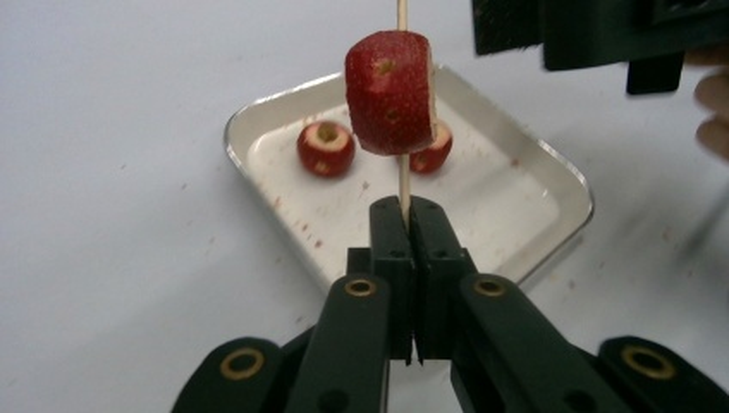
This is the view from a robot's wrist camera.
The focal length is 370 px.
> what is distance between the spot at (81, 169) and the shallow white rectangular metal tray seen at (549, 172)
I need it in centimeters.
That's roughly 24.2 centimeters.
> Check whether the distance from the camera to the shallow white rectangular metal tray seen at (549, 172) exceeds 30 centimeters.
No
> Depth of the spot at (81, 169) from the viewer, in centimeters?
I'd estimate 17.8 centimeters.
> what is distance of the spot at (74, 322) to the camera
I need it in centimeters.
Maybe 13.8 centimeters.
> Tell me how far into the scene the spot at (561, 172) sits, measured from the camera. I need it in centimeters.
The spot at (561, 172) sits about 20.4 centimeters away.
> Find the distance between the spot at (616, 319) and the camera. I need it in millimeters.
171 millimeters.
